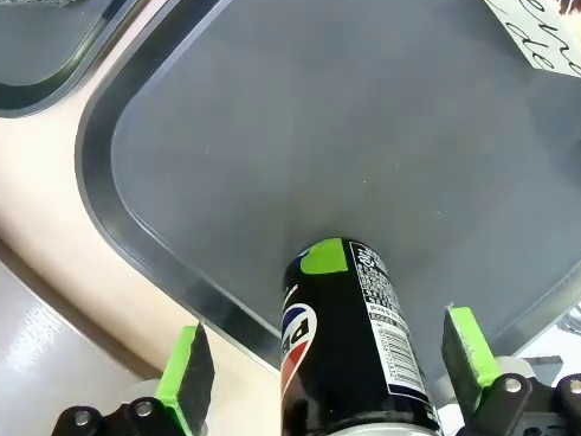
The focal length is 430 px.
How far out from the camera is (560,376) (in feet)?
1.519

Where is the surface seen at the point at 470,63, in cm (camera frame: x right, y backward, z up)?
(8.2, -17.5, 7.0)

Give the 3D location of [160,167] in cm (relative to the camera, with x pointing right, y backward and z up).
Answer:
(-6.2, -19.7, 2.3)

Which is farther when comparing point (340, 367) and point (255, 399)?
point (255, 399)

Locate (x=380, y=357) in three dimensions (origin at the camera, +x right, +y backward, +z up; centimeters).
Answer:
(2.8, -12.9, -4.4)

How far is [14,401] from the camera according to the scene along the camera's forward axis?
0.272 meters

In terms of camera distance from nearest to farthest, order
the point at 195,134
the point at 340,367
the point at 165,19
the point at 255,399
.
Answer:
the point at 340,367 < the point at 165,19 < the point at 195,134 < the point at 255,399

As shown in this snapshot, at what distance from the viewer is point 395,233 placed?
211 millimetres

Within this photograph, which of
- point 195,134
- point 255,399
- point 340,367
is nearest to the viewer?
point 340,367

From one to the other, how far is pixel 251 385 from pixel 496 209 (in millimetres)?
178

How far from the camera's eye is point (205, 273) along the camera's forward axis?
221mm

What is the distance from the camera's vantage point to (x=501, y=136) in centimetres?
18.9

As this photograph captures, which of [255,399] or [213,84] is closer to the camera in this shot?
[213,84]

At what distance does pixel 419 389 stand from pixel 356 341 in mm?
26

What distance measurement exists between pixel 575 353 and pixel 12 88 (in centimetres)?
62.8

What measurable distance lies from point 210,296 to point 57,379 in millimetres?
144

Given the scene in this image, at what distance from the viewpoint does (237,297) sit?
22.7cm

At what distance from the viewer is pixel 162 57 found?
176 mm

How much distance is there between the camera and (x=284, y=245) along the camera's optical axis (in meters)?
0.213

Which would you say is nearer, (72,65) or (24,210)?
(72,65)

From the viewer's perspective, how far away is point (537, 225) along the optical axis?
0.209m

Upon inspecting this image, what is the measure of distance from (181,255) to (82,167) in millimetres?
67

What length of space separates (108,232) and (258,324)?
0.310ft
